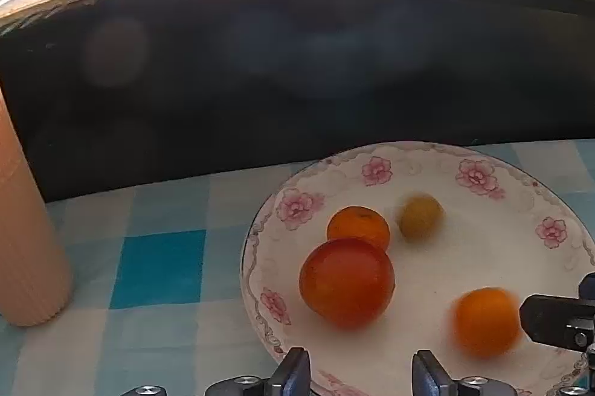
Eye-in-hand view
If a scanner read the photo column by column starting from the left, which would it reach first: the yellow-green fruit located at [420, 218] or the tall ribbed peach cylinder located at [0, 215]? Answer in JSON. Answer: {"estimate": "the tall ribbed peach cylinder"}
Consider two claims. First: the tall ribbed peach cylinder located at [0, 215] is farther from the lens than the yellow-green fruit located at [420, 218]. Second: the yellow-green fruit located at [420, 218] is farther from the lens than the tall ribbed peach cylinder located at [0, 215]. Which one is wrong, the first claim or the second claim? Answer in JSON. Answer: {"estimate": "the first claim"}
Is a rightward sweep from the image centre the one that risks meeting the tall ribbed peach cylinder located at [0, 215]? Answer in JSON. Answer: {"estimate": "no"}
